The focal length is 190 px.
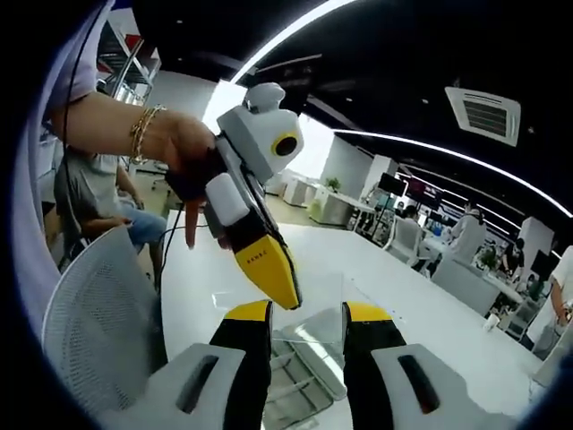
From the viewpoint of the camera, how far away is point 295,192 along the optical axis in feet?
16.491

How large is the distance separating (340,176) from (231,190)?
6.142 meters

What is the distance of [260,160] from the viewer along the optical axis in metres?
0.168

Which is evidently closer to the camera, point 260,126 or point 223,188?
point 223,188

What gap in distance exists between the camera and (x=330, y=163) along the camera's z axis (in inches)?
223.37

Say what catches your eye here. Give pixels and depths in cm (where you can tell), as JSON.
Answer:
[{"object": "grey mesh chair", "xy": [98, 313]}, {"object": "bracelet", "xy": [138, 134]}, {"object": "divider", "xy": [309, 291]}, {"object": "fixture", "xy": [300, 372], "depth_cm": 21.2}]

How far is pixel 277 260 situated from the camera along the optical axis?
112 mm

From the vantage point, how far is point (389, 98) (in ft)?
8.437

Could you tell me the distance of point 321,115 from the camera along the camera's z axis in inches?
181.69

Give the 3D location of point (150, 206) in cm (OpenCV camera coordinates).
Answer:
(-217.7, -18.2, 209.4)

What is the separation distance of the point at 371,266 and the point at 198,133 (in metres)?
0.867

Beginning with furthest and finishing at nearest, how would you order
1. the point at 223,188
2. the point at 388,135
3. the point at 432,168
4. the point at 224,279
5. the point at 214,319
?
the point at 432,168, the point at 388,135, the point at 224,279, the point at 214,319, the point at 223,188

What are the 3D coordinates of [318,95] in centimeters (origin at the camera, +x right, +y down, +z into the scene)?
(38.7, -280.7, 362.0)

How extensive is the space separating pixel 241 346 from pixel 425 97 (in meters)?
3.255

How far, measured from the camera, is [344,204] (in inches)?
177.15

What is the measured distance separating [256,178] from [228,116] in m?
0.070

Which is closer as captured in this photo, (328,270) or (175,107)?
(328,270)

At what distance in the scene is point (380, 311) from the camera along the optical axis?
87mm
